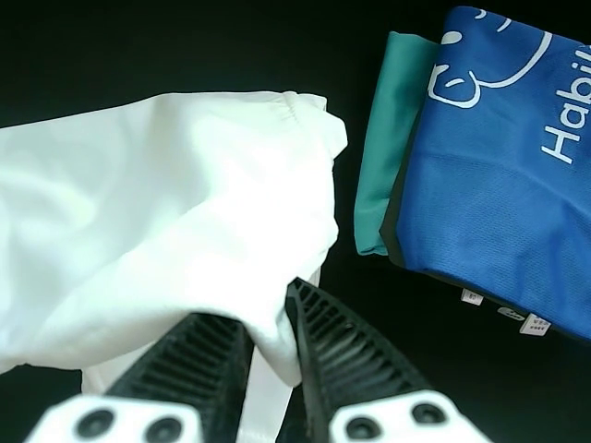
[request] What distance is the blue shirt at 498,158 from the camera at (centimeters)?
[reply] 21.0
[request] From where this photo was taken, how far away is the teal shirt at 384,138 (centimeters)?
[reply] 25.2
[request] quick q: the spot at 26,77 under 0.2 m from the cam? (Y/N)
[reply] N
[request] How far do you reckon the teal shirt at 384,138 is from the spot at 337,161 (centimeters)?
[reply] 3.6
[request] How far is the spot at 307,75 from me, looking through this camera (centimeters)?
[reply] 28.0
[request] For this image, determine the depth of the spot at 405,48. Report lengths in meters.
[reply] 0.266
